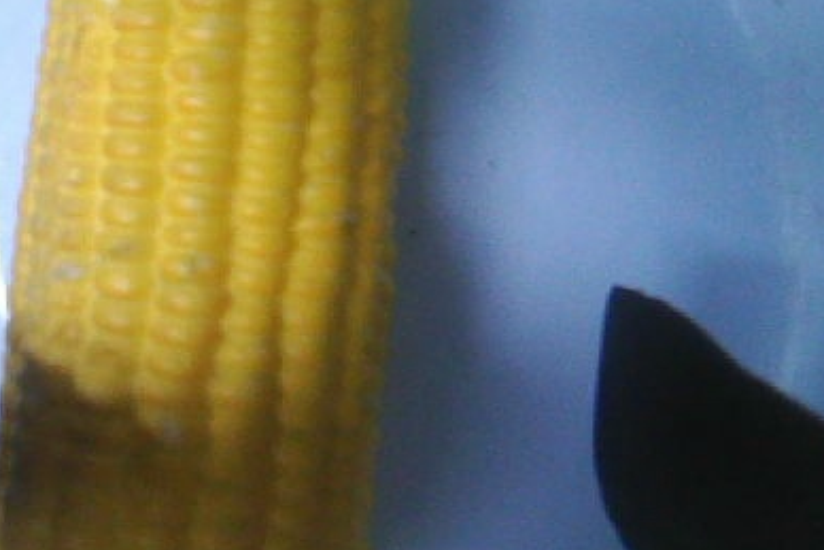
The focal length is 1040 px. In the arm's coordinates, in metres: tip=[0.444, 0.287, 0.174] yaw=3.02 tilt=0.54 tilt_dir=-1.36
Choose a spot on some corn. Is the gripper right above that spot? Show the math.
Corn: at (177, 497)
Where the gripper would land: (285, 411)
Gap right in the image ~ -0.011 m
Gap up in the image ~ -0.008 m
Image right, in the arm's axes = (cos(yaw), sin(yaw)) = (cos(3.02), sin(3.02)) = (-0.993, 0.121)
Image up, in the arm's axes = (-sin(yaw), cos(yaw)) = (-0.121, -0.993)
Move = gap right * image right + gap up * image up = -0.011 * (-0.993, 0.121) + (-0.008) * (-0.121, -0.993) = (0.012, 0.007) m
New position = tip + move = (0.444, 0.287) + (0.012, 0.007) = (0.456, 0.294) m
Length of the move = sqrt(0.012**2 + 0.007**2) = 0.014 m
Lined up (within 0.02 m)? 0.014 < 0.02, so yes
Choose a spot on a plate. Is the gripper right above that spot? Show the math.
Plate: at (670, 86)
Where the gripper would land: (285, 411)
Gap right in the image ~ 0.049 m
Gap up in the image ~ 0.041 m
Image right, in the arm's axes = (cos(yaw), sin(yaw)) = (cos(3.02), sin(3.02)) = (-0.993, 0.121)
Image up, in the arm's axes = (-sin(yaw), cos(yaw)) = (-0.121, -0.993)
Move = gap right * image right + gap up * image up = 0.049 * (-0.993, 0.121) + 0.041 * (-0.121, -0.993) = (-0.054, -0.035) m
New position = tip + move = (0.444, 0.287) + (-0.054, -0.035) = (0.390, 0.252) m
Length of the move = sqrt((-0.054)**2 + (-0.035)**2) = 0.064 m
Lined up (within 0.02 m)? 0.064 >= 0.02, so no
